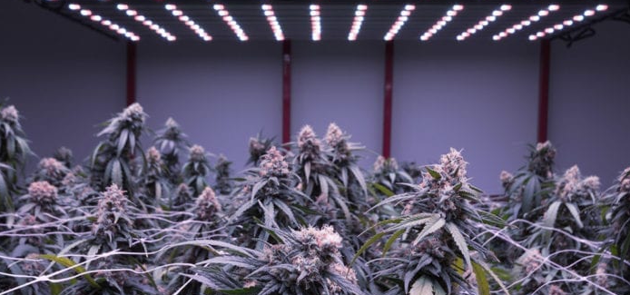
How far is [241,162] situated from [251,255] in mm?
7559

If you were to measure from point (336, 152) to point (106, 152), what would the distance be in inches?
46.1

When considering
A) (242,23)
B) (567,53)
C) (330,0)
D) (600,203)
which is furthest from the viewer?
(567,53)

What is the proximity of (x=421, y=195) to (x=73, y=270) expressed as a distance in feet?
3.72

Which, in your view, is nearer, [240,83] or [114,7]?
[114,7]

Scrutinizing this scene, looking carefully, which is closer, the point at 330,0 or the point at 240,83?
the point at 330,0

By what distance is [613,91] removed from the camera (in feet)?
26.7

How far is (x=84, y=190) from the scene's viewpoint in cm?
270

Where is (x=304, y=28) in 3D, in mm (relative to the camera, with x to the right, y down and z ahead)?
(-119, -1409, 7032)

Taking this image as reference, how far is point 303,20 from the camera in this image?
21.2ft

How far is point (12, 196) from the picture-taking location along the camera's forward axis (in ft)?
9.71

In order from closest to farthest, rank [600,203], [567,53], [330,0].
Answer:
[600,203], [330,0], [567,53]

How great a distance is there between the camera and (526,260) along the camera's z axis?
2.03 m

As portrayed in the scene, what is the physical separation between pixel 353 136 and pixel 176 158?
4.59m

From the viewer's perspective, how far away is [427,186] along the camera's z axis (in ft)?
3.90

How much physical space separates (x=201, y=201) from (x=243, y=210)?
525 mm

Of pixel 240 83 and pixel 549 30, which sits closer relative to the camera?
pixel 549 30

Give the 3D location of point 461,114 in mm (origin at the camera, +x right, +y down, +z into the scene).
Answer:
(2130, -474, 8455)

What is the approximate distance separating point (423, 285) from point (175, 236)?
4.18 feet

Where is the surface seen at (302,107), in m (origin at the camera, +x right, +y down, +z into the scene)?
(-0.17, -0.58, 8.59)

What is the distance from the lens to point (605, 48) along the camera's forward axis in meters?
8.09

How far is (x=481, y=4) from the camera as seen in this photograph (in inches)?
213

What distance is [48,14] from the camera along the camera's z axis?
26.9 ft
